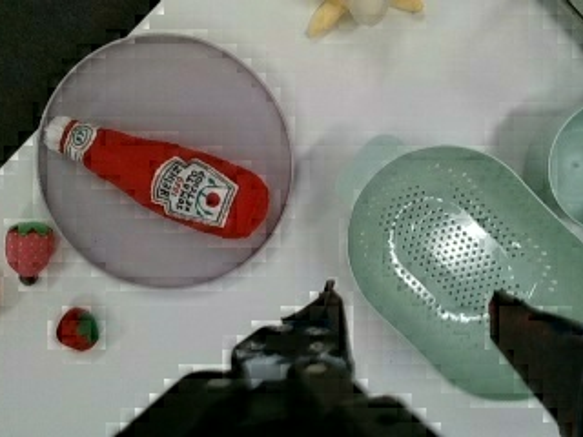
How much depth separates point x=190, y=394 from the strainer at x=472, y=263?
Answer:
about 45.8 centimetres
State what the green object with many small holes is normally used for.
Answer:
Draining or rinsing food
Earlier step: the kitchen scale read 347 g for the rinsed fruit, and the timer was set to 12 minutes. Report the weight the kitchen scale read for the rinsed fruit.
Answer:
347 g
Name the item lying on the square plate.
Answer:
The plate is round; it holds a ketchup bottle
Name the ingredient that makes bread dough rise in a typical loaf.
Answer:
Yeast
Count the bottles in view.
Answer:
One
